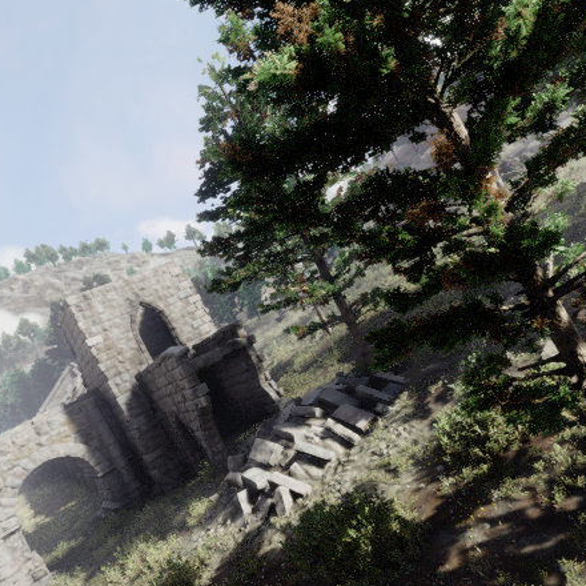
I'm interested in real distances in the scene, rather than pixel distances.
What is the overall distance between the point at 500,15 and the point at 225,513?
12.5 m

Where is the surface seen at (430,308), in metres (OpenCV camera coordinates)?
(5.50, 0.67, 17.20)

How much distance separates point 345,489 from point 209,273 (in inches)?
2450

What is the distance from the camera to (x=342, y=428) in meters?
11.2

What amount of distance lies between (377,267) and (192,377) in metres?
22.3

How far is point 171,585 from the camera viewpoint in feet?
31.9

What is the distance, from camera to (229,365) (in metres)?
19.2

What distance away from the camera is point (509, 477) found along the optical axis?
21.3 ft

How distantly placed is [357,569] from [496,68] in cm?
701

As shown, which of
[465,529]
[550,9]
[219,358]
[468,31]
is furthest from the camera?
[219,358]

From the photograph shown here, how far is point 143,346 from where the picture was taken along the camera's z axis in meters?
20.0

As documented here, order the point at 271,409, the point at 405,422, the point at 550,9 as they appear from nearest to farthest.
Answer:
the point at 550,9 < the point at 405,422 < the point at 271,409

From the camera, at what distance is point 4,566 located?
16148 millimetres

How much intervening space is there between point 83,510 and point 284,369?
14385 millimetres

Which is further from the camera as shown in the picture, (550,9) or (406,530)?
(406,530)

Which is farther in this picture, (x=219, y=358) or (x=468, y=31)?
(x=219, y=358)

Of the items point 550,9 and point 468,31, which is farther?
point 468,31

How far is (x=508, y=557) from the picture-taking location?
5.42 metres

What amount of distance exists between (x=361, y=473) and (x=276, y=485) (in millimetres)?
2405

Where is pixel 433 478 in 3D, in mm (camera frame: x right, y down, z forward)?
(2597, 3465, 7791)

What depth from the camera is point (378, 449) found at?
384 inches

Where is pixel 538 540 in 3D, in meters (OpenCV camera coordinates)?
(3.17, 3.20, 5.42)

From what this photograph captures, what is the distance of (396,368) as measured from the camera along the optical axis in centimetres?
1399
